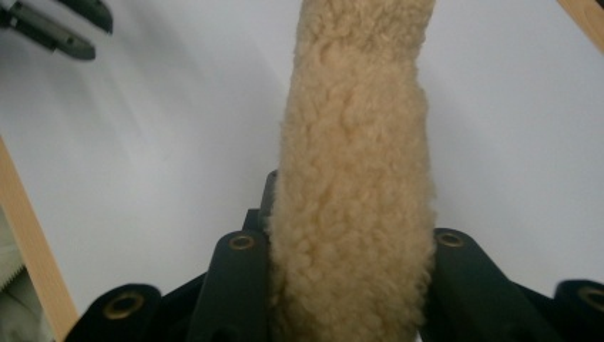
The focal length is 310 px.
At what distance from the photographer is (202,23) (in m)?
0.29

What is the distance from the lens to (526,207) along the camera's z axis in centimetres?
26.0

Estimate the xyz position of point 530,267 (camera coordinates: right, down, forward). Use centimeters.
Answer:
(18.6, 7.8, 25.0)

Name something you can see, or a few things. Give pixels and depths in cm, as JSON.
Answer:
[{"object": "fleece", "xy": [352, 177], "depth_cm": 6.8}]

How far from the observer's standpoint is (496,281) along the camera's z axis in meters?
0.06

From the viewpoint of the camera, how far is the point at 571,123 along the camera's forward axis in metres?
0.28

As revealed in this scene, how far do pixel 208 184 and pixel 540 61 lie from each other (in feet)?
1.07

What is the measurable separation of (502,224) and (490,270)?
0.762ft

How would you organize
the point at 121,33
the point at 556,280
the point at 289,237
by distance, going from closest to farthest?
the point at 289,237, the point at 556,280, the point at 121,33

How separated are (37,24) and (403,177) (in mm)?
226

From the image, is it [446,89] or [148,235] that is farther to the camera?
[446,89]

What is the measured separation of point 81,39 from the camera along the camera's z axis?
7.51 inches

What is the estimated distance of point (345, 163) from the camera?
2.70 inches

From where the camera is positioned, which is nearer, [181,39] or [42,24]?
[42,24]

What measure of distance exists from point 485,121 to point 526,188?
0.07m

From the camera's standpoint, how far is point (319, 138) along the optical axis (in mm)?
71

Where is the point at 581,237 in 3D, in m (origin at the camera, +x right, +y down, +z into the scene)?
(0.233, 0.055, 0.256)

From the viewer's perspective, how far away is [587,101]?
28.2cm
